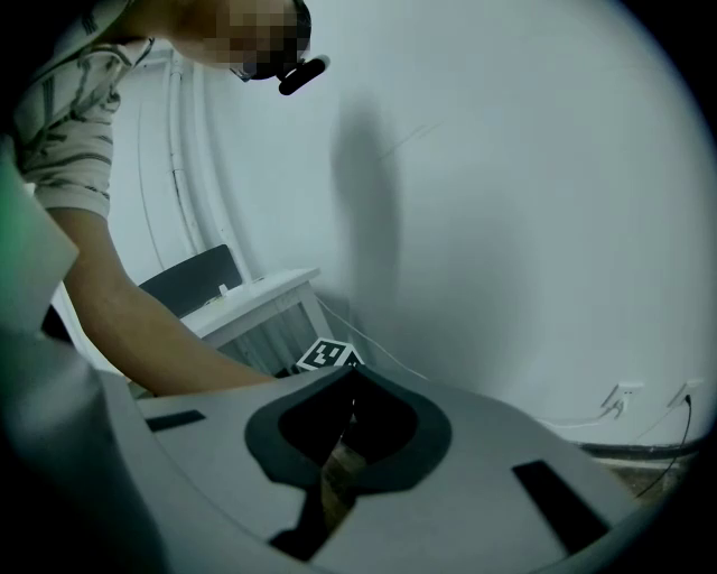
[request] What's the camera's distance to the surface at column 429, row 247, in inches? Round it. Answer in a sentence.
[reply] Measured from the camera, the surface at column 429, row 247 is 14 inches away.
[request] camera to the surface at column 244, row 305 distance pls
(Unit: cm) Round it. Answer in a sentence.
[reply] The z-distance from the camera to the surface at column 244, row 305 is 37 centimetres.
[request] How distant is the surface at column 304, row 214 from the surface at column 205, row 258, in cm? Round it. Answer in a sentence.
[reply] Measured in 3D, the distance from the surface at column 205, row 258 to the surface at column 304, row 214 is 59 centimetres.
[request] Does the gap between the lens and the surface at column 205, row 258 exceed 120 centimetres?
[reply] no
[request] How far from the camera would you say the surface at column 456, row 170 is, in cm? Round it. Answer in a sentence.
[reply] Seen from the camera, the surface at column 456, row 170 lies at a depth of 24 centimetres.
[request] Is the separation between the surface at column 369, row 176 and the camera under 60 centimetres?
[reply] yes
